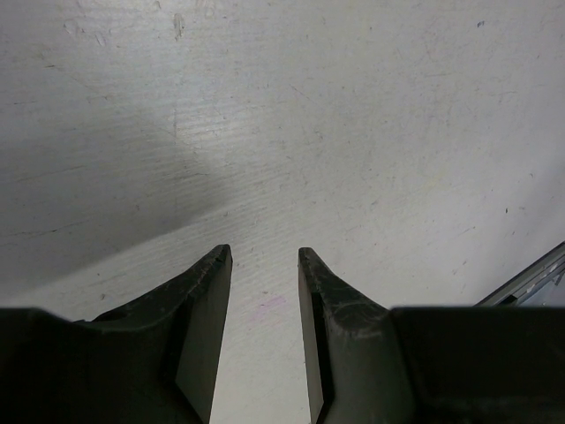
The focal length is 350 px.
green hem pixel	not found
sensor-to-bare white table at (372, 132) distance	8 inches
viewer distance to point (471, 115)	10 inches
